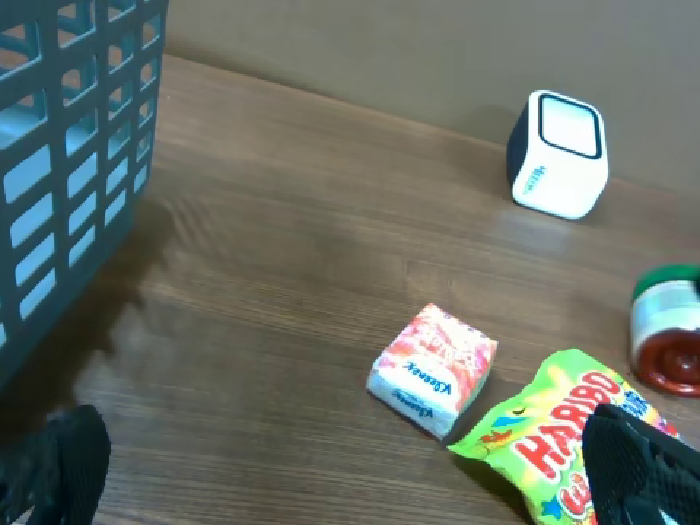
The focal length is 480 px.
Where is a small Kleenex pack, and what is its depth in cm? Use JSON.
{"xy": [433, 369], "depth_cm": 26.8}
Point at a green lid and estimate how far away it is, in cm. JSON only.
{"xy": [667, 277], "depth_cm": 34.6}
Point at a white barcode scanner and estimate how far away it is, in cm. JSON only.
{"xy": [557, 152], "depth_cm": 47.1}
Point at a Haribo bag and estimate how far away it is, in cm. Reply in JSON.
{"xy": [562, 429], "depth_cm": 25.9}
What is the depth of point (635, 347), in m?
0.337
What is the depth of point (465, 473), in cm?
25.8
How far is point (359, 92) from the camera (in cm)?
58.9
